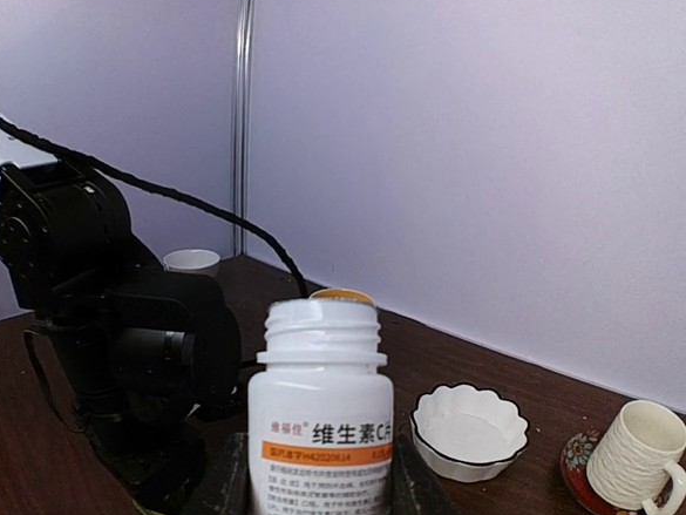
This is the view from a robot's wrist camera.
Input: Would shoving the white scalloped bowl located at 468,429 leftward bring it closer to the middle of the picture?
(A) yes
(B) no
Output: A
Input: Should a planner that only sees the left half of the picture be able to grasp the white scalloped bowl located at 468,429?
(A) yes
(B) no
Output: B
